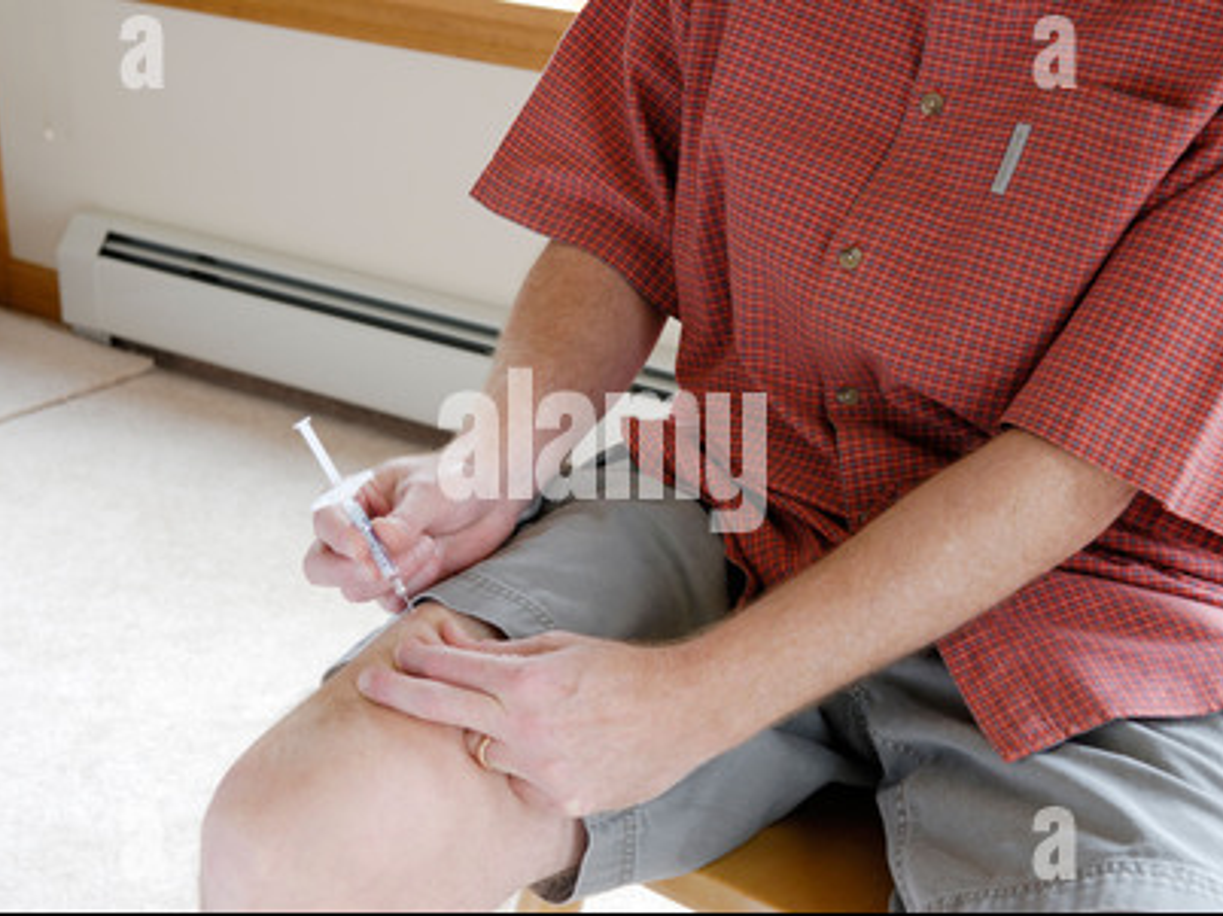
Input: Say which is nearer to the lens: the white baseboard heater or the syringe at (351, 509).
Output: Looks like the syringe.
